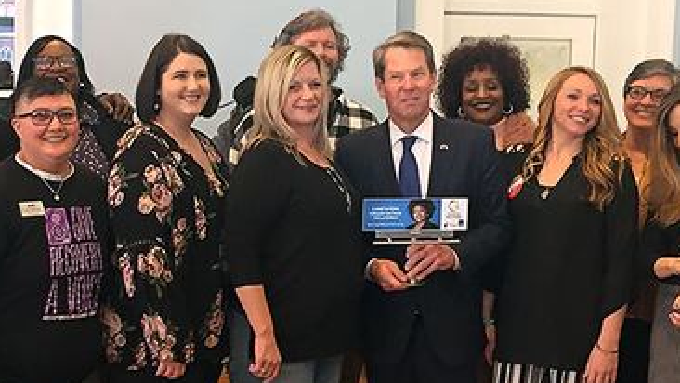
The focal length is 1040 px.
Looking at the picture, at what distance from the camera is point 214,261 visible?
2614 mm

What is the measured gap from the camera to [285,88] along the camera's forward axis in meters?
2.62

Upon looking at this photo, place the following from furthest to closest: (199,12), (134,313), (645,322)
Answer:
(199,12), (645,322), (134,313)

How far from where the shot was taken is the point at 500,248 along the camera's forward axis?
110 inches

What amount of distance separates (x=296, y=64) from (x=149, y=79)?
0.38 meters

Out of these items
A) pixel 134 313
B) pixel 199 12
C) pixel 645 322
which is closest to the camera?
pixel 134 313

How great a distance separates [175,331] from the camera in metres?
2.50

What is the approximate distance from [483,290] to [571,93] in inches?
23.7

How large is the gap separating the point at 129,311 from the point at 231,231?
0.32m

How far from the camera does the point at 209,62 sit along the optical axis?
2711 mm

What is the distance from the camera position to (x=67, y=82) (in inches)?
126

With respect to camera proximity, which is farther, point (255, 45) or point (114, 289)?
point (255, 45)

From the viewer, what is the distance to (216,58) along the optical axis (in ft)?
17.3

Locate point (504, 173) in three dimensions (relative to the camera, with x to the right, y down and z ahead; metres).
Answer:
(0.45, -0.05, 2.88)

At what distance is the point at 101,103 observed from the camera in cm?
325

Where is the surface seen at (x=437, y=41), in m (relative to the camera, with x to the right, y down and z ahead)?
(0.53, -0.81, 5.73)

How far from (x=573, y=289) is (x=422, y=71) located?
70 cm

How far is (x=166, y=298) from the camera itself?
2.48m

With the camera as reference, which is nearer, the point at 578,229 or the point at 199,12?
the point at 578,229

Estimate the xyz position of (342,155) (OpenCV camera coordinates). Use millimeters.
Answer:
(7, -100, 2883)

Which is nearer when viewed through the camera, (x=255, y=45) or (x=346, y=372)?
(x=346, y=372)

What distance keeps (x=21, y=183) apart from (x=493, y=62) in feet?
5.56

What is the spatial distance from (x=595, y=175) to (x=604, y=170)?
0.11 feet
